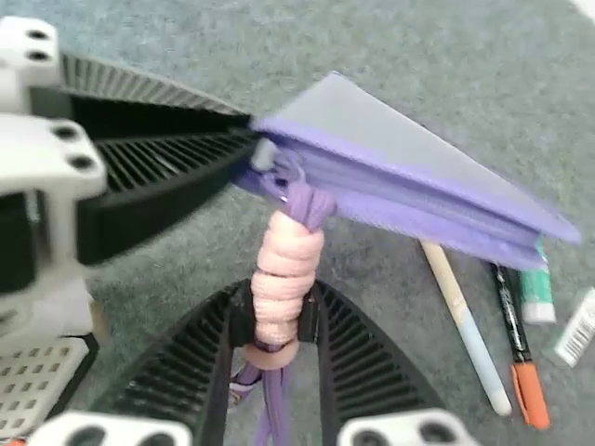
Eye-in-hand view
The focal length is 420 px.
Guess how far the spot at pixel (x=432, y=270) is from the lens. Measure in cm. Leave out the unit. 30.3
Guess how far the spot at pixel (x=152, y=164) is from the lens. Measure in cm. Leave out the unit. 11.0
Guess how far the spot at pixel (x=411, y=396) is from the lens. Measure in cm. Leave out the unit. 8.4
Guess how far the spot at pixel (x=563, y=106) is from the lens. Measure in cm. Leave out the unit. 36.7
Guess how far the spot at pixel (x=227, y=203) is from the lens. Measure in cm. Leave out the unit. 30.2
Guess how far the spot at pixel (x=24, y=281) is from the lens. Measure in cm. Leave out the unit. 10.0
